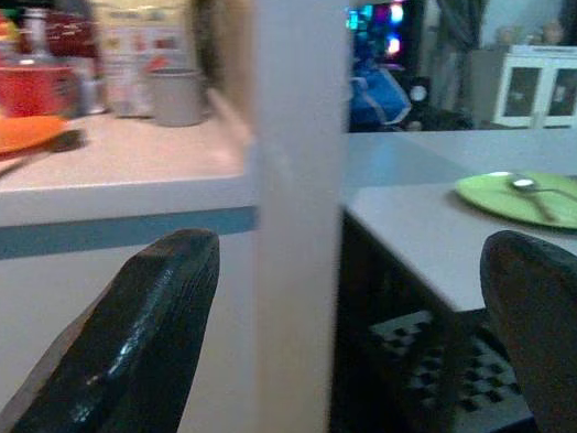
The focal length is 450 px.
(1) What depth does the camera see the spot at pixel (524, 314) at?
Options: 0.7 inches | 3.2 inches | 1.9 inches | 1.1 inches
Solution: 3.2 inches
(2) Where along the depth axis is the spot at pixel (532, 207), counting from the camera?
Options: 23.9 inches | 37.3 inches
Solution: 23.9 inches
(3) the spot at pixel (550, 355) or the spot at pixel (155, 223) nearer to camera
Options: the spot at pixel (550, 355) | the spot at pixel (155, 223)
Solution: the spot at pixel (550, 355)
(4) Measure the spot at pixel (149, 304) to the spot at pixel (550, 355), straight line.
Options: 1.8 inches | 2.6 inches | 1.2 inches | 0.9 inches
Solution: 2.6 inches
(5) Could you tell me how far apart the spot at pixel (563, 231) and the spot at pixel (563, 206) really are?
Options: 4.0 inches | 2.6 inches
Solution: 4.0 inches
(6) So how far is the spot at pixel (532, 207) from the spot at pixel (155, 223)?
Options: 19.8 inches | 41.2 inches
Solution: 19.8 inches
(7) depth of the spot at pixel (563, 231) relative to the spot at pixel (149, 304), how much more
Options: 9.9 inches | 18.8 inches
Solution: 18.8 inches
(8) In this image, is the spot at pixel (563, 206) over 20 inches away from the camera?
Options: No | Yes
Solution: Yes
